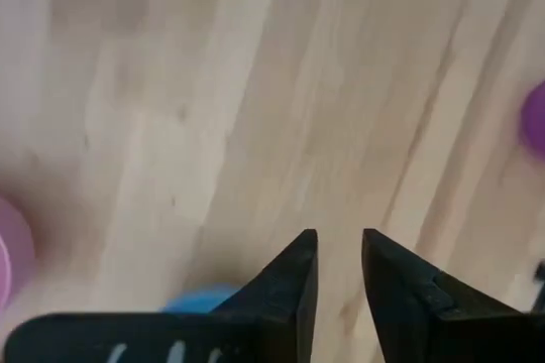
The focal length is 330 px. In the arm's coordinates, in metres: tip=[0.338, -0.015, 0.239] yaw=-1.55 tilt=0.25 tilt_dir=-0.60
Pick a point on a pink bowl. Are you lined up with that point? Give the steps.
Pink bowl: pixel (11, 251)
Where the gripper would land: (290, 169)
Error right in the image ≈ -0.240 m
Error up in the image ≈ -0.058 m
Image right, in the arm's axes = (cos(yaw), sin(yaw)) = (cos(-1.55), sin(-1.55)) = (0.021, -1.000)
Image up, in the arm's axes = (-sin(yaw), cos(yaw)) = (1.000, 0.021)
Move = error right · image right + error up · image up = -0.240 · (0.021, -1.000) + (-0.058) · (1.000, 0.021) = (-0.063, 0.239) m
Goal = tip + move = (0.338, -0.015) + (-0.063, 0.239) = (0.275, 0.224) m
Length of the move = √((-0.063)² + 0.239²) = 0.247 m
Lined up (within 0.02 m)? 0.247 ≥ 0.02, so no
